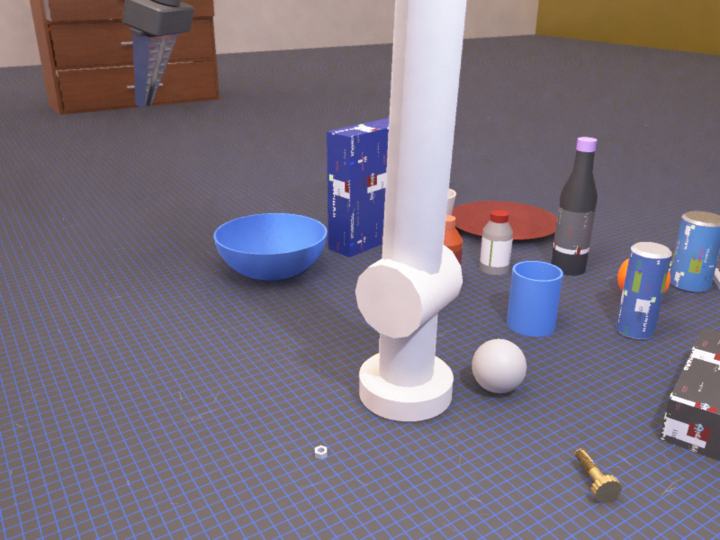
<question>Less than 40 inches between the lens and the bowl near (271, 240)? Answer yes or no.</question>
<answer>no</answer>
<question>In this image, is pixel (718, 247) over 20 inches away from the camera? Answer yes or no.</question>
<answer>yes</answer>
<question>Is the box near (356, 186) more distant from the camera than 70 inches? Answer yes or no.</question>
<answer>no</answer>
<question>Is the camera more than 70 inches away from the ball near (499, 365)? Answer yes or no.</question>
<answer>no</answer>
